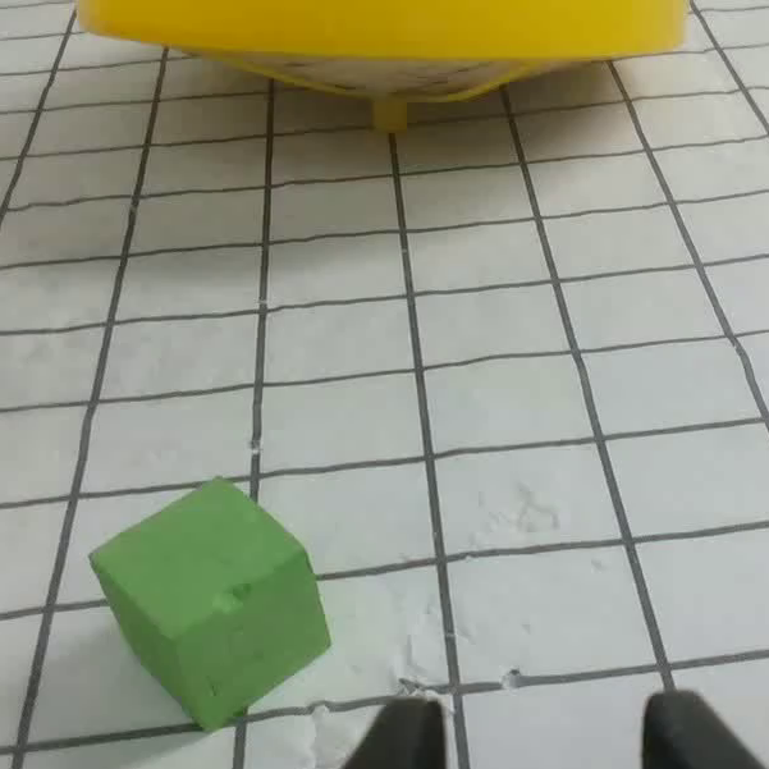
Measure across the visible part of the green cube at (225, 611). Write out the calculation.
Real size ≈ 4.8 cm
Endpoints: (161, 508), (274, 689)
Apparent size = √((274 - 161)² + (689 - 508)²) = 213 px
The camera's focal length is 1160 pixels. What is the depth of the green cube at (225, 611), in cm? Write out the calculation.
Distance = focal length · real size / apparent size = 1160 · 4.8 / 213 = 26.1 cm
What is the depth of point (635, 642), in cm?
26.9
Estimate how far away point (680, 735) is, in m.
0.103
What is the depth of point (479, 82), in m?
0.406
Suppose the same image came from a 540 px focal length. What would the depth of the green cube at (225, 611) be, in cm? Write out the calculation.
Distance = focal length · real size / apparent size = 540 · 4.8 / 213 = 12.2 cm
